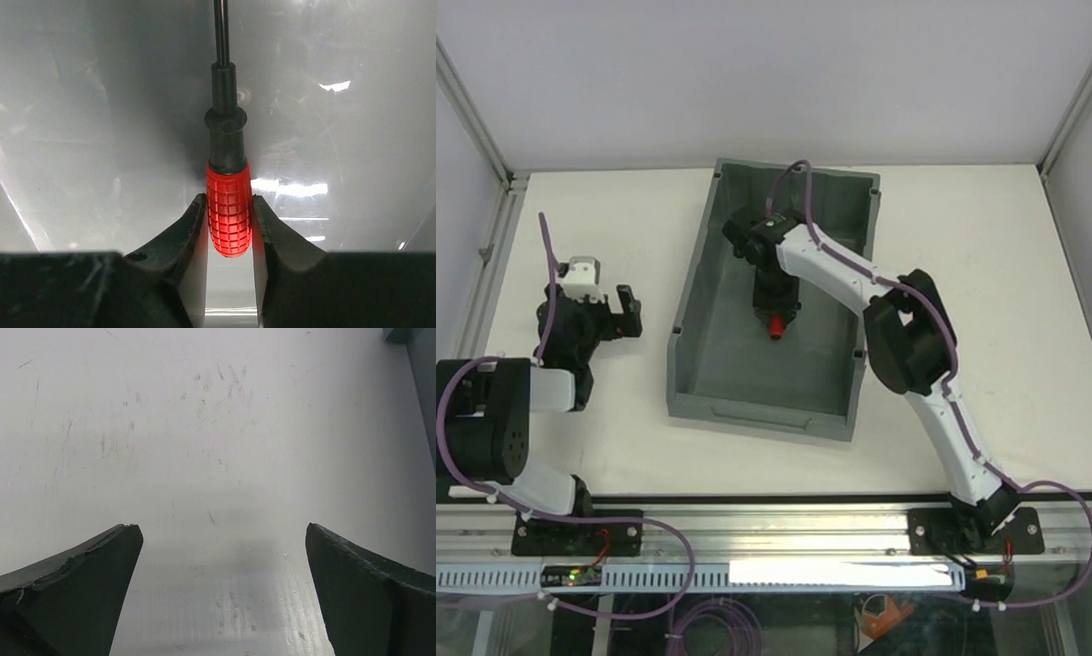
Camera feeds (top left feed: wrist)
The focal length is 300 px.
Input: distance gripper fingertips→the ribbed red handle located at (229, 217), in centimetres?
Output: Around 1.2 centimetres to the ribbed red handle located at (229, 217).
